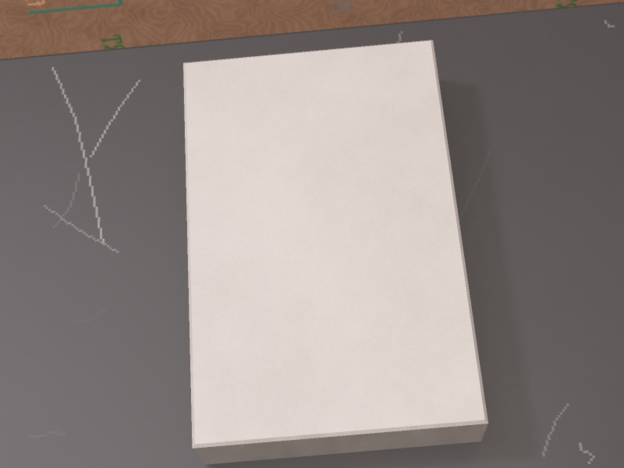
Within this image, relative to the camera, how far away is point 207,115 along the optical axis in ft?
0.963

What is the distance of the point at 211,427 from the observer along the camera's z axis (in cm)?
25.6

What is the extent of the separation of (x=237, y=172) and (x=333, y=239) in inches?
1.33

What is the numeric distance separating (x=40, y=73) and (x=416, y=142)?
0.412 ft

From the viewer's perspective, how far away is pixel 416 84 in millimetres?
294

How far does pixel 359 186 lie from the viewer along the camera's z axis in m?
0.282

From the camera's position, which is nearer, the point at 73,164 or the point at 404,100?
the point at 404,100

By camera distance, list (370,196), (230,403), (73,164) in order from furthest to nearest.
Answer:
(73,164)
(370,196)
(230,403)

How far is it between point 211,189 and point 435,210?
6.2 cm

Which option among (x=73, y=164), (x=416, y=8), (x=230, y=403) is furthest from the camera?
(x=416, y=8)

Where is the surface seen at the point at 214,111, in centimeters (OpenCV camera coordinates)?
(-2.8, -3.5, 29.4)

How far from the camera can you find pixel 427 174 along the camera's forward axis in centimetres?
28.2

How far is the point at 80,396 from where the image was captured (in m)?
0.284

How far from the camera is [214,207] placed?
28.1cm

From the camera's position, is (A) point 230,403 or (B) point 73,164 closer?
(A) point 230,403

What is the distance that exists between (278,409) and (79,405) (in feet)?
0.201

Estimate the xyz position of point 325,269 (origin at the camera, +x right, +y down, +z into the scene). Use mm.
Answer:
(4, 9, 272)

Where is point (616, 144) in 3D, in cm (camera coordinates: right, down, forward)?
(9.1, -2.7, 30.6)

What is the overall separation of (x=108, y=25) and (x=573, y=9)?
0.459 metres

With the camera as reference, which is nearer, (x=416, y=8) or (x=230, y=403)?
(x=230, y=403)

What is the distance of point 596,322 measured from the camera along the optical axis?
0.284 meters

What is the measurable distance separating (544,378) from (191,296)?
0.098m

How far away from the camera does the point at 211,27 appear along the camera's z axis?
730 millimetres
